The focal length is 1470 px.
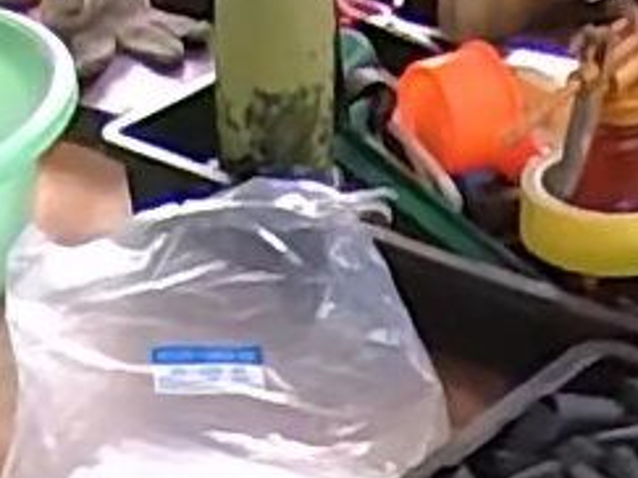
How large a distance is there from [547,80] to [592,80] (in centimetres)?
21.1

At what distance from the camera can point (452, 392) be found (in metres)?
0.738

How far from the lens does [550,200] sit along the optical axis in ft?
2.509

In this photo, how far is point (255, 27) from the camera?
81.2cm

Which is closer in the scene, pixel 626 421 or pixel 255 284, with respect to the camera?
pixel 626 421

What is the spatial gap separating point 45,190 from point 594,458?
0.487 m

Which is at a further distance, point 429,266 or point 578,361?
point 429,266

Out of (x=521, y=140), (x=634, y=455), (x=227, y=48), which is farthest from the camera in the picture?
(x=521, y=140)

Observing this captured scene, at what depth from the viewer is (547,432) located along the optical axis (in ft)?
1.986

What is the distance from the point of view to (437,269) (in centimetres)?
73.2

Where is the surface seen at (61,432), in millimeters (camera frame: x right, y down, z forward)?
(-117, 88, 663)

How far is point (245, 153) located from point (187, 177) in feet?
0.118

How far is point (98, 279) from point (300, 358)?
11.0cm

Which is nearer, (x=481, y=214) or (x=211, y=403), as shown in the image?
(x=211, y=403)

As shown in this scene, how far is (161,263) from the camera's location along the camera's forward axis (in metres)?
0.718

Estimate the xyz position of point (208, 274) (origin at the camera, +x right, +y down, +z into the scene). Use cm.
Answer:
(-5.3, 1.7, 70.9)

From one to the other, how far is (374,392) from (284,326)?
5.3 centimetres

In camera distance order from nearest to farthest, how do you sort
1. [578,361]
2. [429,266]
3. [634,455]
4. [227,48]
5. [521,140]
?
1. [634,455]
2. [578,361]
3. [429,266]
4. [227,48]
5. [521,140]

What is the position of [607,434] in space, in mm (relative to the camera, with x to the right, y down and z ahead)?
(116, 79, 604)

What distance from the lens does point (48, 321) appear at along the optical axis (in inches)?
27.81

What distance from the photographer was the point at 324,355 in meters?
0.693

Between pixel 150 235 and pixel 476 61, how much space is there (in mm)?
257

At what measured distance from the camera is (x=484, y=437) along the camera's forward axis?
60.4 cm
